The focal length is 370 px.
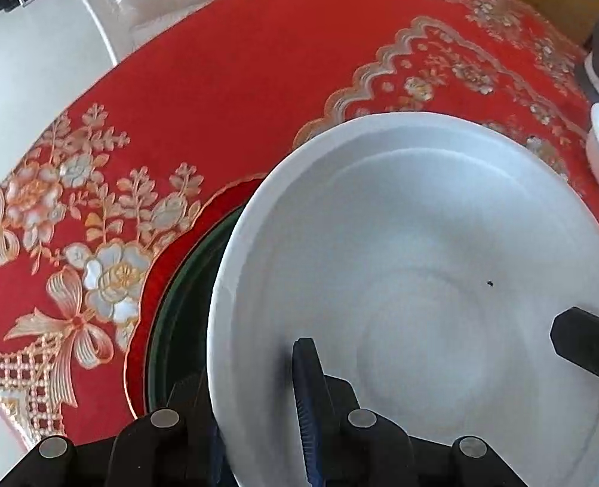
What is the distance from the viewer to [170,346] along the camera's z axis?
12.9 cm

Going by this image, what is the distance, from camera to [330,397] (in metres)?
0.088

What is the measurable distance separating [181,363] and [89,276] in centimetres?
11.3

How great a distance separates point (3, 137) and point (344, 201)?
1.508 metres

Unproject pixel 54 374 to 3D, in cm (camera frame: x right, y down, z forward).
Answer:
(-14.6, 7.8, 17.5)

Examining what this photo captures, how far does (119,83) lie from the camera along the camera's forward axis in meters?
0.257

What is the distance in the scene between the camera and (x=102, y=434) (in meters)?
0.168

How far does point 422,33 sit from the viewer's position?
329 mm

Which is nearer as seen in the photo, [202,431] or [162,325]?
[202,431]

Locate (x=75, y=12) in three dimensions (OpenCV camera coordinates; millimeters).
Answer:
(-1082, -1200, 1335)

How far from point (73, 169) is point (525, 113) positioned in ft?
1.347

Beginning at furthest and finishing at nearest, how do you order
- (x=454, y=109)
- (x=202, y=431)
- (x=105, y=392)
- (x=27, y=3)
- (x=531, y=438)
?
(x=27, y=3) → (x=454, y=109) → (x=105, y=392) → (x=531, y=438) → (x=202, y=431)

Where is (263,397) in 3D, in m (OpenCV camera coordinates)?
(-0.009, 0.041, 0.092)

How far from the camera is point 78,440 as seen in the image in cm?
16.4

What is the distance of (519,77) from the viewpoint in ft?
1.092

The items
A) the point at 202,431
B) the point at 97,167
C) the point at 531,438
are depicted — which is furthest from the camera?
the point at 97,167

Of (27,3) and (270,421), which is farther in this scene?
(27,3)

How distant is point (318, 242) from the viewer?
0.398ft

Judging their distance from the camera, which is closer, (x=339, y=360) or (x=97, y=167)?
(x=339, y=360)

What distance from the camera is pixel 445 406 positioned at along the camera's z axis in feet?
0.445

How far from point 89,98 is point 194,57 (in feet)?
0.310

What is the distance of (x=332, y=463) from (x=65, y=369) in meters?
0.185

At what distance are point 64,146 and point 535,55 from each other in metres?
0.538
